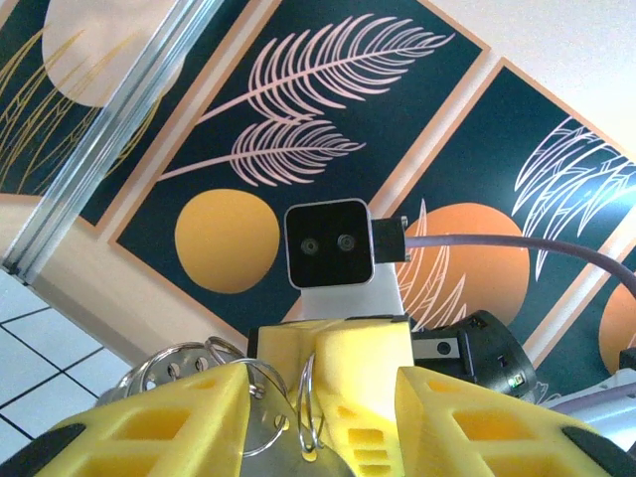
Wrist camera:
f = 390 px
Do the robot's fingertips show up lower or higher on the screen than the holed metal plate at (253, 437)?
Higher.

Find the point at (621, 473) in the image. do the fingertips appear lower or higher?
Higher.

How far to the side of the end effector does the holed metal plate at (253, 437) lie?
0.018 m left.

